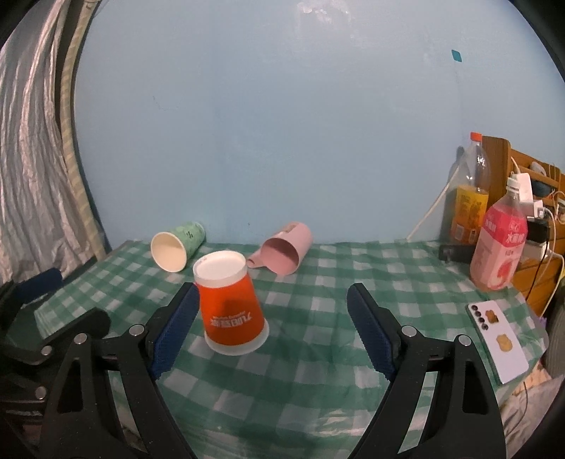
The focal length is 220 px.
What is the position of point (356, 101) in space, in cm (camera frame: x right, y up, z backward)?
(16.3, 25.6, -35.7)

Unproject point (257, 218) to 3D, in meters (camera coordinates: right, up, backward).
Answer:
(-0.038, 0.027, -0.494)

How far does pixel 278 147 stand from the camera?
0.42 metres

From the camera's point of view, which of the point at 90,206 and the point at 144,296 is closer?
the point at 144,296

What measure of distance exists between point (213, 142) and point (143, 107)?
236mm

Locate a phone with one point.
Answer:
[496, 344]

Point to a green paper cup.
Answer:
[177, 247]

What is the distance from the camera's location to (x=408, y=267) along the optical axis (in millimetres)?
363

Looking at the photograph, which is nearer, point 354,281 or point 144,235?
point 354,281

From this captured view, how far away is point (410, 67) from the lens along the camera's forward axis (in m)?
0.30

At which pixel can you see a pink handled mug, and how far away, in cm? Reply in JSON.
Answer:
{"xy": [286, 252], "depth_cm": 42.4}

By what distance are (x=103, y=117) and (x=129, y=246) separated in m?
0.41

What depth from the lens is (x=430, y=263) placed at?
359 mm

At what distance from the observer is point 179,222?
0.53m

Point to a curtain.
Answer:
(32, 177)

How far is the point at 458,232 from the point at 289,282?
0.39m

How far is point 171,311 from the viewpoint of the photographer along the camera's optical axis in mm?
83

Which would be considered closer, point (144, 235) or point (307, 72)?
point (307, 72)

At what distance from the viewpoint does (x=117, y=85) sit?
0.40m

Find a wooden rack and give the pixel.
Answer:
(497, 158)

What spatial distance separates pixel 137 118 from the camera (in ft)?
1.43

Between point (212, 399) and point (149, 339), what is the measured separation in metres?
0.18
